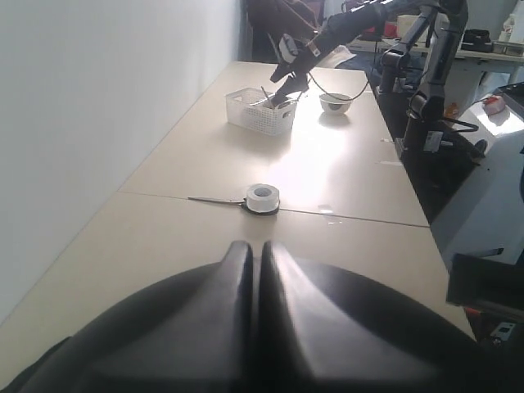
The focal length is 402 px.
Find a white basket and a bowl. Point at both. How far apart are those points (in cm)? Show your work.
White basket: at (260, 111), depth ≈ 105.2 cm
Bowl: at (336, 102), depth ≈ 124.1 cm
Offset in the image plane ≈ 23.9 cm
Depth offset = 124.1 - 105.2 = 18.9 cm
Straight-line distance = √(offset in the image plane² + depth offset²) = √(23.9² + 18.9²) = 30.5 cm
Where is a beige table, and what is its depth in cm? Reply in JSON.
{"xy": [164, 238], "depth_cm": 64.5}
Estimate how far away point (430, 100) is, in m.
0.94
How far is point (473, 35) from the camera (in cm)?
215.2
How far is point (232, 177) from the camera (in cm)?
84.2
